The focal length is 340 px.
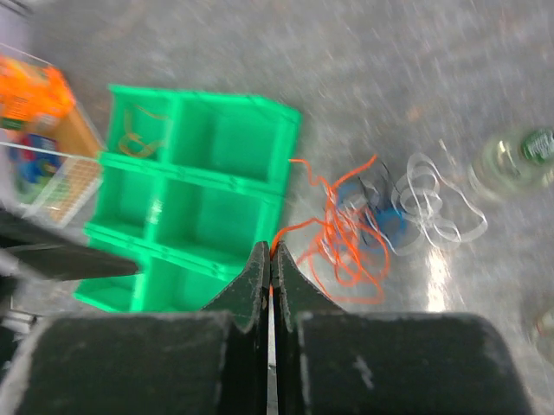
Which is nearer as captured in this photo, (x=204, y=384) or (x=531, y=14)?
(x=204, y=384)

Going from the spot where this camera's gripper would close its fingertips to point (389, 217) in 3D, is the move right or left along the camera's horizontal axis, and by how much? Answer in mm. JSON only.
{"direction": "right", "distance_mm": 157}

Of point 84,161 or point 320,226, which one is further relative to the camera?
point 84,161

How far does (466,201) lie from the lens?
42.3cm

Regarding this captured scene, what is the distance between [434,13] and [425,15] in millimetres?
11

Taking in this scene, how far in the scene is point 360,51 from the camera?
1.577ft

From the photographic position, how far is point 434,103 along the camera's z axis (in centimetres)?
44.2

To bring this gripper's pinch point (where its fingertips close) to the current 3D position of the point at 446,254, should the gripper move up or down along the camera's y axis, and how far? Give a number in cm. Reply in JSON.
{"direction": "down", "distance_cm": 4.1}

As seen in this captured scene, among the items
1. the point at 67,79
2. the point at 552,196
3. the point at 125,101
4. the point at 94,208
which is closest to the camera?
the point at 552,196

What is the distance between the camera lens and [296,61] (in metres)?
0.52

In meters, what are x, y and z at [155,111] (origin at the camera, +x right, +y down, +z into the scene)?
(-0.217, -0.174, 0.608)

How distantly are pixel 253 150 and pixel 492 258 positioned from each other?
36.0cm

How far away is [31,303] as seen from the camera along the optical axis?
0.73 m

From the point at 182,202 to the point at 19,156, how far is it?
36.0 cm

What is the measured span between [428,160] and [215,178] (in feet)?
0.94

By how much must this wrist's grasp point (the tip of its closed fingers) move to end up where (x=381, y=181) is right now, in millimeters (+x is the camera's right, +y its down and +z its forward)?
(147, -55, 314)

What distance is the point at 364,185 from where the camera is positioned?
0.47 meters

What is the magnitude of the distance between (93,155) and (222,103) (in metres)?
0.33

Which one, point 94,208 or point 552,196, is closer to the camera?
point 552,196

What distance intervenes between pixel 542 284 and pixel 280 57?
1.525 feet

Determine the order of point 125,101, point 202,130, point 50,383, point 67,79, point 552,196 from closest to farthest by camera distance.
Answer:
point 50,383
point 552,196
point 202,130
point 125,101
point 67,79

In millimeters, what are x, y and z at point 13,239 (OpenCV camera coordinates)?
(-154, 19, 197)

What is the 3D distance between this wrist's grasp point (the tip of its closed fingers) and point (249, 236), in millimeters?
387

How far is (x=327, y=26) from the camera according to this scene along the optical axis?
501 mm

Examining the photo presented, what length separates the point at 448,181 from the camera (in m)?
0.43

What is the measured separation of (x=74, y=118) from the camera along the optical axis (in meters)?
0.68

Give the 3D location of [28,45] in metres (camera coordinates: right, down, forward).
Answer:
(-0.567, -0.374, 0.769)
